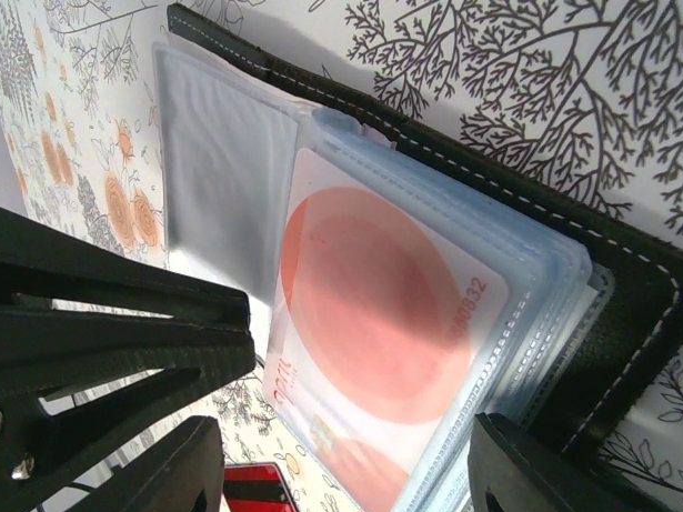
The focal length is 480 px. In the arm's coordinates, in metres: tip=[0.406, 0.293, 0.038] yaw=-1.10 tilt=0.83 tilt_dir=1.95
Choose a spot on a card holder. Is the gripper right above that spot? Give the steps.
Card holder: pixel (662, 299)
Going straight down, the gripper lands at: (403, 407)
Error right in the picture ≈ 0.041 m
Error up in the picture ≈ 0.035 m
Picture right, in the arm's axes = (cos(yaw), sin(yaw)) = (cos(-1.10), sin(-1.10)) = (0.454, -0.891)
Picture up, in the arm's axes = (-sin(yaw), cos(yaw)) = (0.891, 0.454)
Move = error right * picture right + error up * picture up = 0.041 * (0.454, -0.891) + 0.035 * (0.891, 0.454) = (0.050, -0.021) m
Goal = tip + move = (0.406, 0.293) + (0.050, -0.021) = (0.456, 0.272) m
Length of the move = sqrt(0.050^2 + (-0.021)^2) = 0.054 m
Lined up (within 0.02 m)? 0.054 >= 0.02, so no
